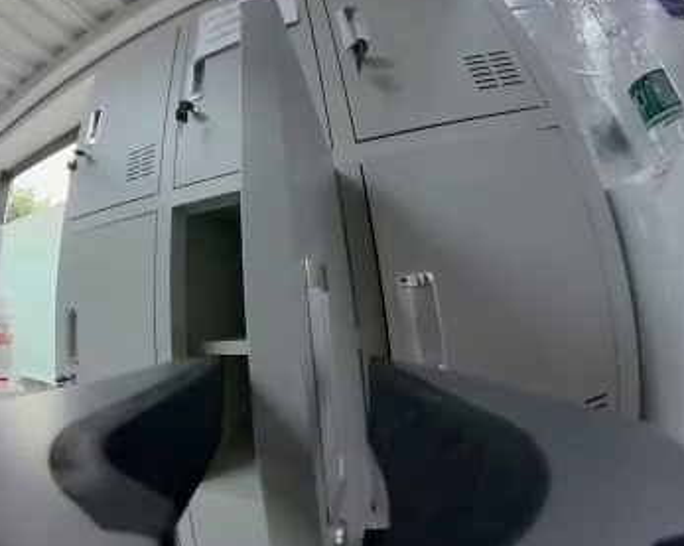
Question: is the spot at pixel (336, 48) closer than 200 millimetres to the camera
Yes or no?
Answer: No.

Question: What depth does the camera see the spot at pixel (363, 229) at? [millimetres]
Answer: 344

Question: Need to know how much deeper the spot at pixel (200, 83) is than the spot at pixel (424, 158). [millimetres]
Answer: 76

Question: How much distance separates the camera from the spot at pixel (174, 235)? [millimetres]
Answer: 402

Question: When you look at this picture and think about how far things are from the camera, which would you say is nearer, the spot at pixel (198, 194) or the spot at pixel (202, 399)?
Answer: spot at pixel (202, 399)

